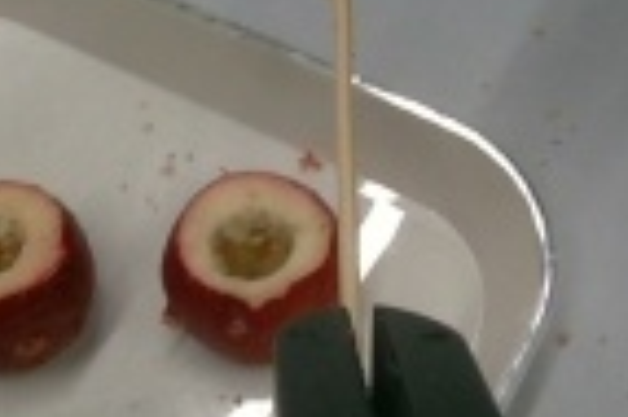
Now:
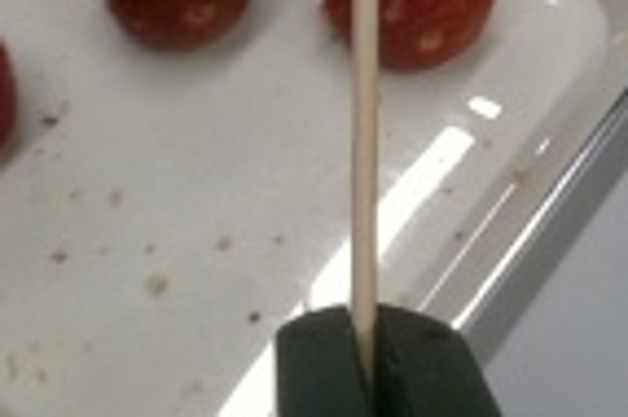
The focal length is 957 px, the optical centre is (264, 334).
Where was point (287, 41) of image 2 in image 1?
[138, 340]
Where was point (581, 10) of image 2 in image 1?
[450, 260]
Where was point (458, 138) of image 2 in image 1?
out of view
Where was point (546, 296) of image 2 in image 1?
out of view
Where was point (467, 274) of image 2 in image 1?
out of view
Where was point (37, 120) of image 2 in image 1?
out of view
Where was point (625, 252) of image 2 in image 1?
out of view
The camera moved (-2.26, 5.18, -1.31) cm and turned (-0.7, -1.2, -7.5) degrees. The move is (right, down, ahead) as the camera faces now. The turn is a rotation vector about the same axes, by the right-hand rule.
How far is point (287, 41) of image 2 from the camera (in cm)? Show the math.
In image 1: (138, 340)
Lens distortion: small
Without the rotation = (138, 340) rotated by (0.7, 1.2, 7.5) degrees = (159, 313)
Disparity in y = 313 − 41 = 272 px
Pixels from centre = 313 − 334 = -21 px
Depth = (focal length × move down − pixels from centre × move ahead) / disparity = (957 × 5.18 − (-21) × (-1.31)) / 272 = (4957.26 − 27.51) / 272 = 4929.75 / 272 = 18.1 cm
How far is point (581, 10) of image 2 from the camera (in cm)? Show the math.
In image 1: (450, 260)
Lens distortion: small
Without the rotation = (450, 260) rotated by (0.7, 1.2, 7.5) degrees = (480, 274)
Disparity in y = 274 − 10 = 264 px
Pixels from centre = 274 − 334 = -60 px
Depth = (focal length × move down − pixels from centre × move ahead) / disparity = (957 × 5.18 − (-60) × (-1.31)) / 264 = (4957.26 − 78.6) / 264 = 4878.66 / 264 = 18.5 cm
